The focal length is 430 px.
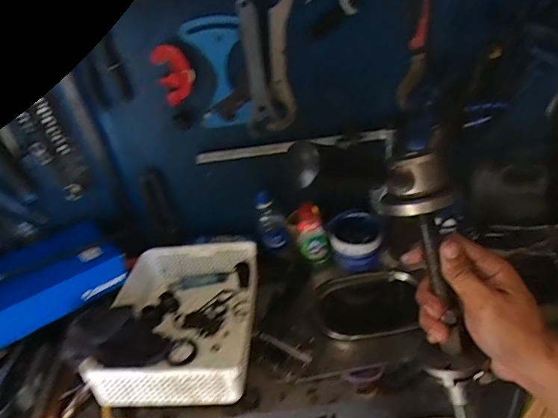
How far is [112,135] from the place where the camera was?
2.733 feet

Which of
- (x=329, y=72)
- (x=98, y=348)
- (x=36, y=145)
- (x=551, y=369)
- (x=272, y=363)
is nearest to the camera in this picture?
(x=551, y=369)

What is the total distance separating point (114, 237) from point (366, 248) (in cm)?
53.0

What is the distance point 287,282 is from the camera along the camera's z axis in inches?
36.77

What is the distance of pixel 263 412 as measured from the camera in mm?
682

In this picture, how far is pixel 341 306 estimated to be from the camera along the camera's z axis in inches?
37.85

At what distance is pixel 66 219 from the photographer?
0.895 meters

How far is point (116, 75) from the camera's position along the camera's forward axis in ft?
2.506

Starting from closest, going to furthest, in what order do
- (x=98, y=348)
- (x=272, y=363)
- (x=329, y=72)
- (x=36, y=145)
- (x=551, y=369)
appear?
(x=551, y=369) → (x=98, y=348) → (x=272, y=363) → (x=36, y=145) → (x=329, y=72)

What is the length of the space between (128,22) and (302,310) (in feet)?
1.862

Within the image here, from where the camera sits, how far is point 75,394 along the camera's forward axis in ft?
2.379

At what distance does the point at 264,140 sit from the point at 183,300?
362mm

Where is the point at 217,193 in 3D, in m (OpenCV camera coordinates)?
(-0.128, -0.032, 0.896)

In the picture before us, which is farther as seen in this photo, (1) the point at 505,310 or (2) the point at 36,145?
(2) the point at 36,145

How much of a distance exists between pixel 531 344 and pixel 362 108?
0.682 metres

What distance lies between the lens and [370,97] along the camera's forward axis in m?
0.909

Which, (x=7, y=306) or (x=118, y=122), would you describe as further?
(x=118, y=122)

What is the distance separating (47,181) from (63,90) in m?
0.185

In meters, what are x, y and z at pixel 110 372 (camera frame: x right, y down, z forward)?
(-0.249, 0.242, 0.642)

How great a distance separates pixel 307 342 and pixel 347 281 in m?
0.162

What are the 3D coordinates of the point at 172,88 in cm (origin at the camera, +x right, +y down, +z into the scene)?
(-18.7, -21.1, 76.2)

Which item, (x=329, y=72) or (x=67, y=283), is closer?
(x=67, y=283)

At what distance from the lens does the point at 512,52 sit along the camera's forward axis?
0.759 m
